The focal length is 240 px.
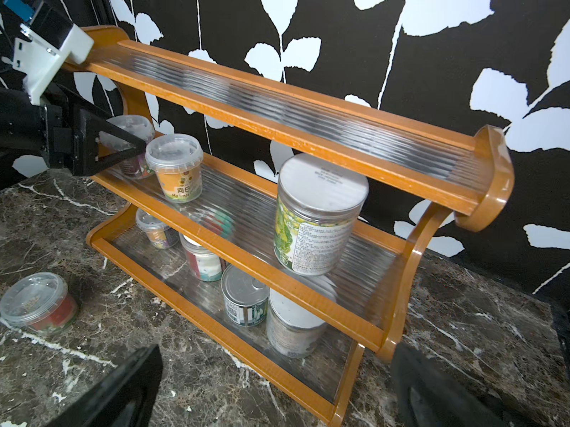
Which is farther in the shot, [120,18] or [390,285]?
[120,18]

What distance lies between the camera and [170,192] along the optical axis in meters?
0.317

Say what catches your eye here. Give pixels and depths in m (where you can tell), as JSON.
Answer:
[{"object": "small clear cup", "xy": [156, 230]}, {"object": "green-labelled jar", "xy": [316, 217], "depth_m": 0.208}, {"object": "grey jar", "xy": [289, 324], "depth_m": 0.270}, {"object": "tin can", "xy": [243, 296], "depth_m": 0.329}, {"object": "orange-labelled cup", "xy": [175, 166], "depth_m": 0.285}, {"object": "red-and-white container", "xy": [202, 258], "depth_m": 0.364}]

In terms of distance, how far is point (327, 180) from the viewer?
227 millimetres

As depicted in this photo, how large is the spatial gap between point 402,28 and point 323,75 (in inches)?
5.43

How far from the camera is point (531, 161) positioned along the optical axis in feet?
1.287

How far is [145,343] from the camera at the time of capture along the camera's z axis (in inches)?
13.48

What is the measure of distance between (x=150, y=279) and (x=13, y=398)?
19.8 centimetres

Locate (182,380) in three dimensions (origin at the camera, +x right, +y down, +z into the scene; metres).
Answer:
(-0.141, 0.214, 0.317)

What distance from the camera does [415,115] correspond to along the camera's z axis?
432 millimetres

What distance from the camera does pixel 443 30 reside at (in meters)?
0.361

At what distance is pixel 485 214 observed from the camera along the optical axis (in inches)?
6.07

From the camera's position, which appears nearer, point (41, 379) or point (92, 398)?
point (92, 398)

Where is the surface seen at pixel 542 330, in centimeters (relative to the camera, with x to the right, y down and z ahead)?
(44.2, 18.7, 42.9)

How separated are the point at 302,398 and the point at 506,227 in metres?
0.457

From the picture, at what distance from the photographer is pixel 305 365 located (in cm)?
34.8

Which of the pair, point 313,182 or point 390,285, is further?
point 390,285

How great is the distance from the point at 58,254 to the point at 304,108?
1.671 feet
